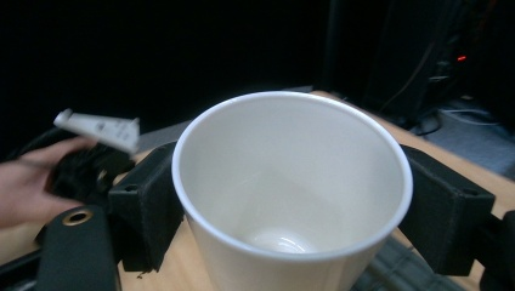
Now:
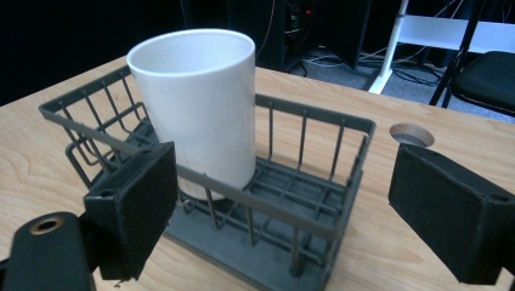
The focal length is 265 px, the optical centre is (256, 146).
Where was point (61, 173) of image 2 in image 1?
hidden
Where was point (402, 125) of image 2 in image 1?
out of view
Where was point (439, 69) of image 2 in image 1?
out of view
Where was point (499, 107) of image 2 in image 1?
out of view
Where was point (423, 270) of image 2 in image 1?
out of view
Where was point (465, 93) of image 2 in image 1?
out of view
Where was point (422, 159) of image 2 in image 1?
on the gripper
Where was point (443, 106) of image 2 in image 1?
out of view
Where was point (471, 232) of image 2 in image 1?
on the gripper
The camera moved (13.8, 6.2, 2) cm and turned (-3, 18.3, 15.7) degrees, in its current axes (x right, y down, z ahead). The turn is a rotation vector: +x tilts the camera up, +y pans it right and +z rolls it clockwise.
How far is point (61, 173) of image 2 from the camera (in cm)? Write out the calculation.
Match in image 1: hidden, so can't triangulate
Depth ≈ 28.8 cm
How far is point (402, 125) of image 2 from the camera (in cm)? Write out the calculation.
Match in image 1: out of view, so can't triangulate
Depth ≈ 34.0 cm
